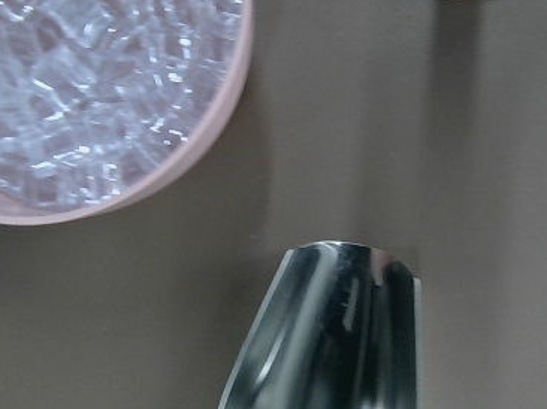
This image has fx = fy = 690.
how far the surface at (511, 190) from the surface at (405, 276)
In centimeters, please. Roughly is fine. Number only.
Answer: 7
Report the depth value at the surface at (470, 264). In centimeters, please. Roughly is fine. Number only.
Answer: 35
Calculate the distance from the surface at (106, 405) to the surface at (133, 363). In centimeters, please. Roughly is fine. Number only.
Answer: 3
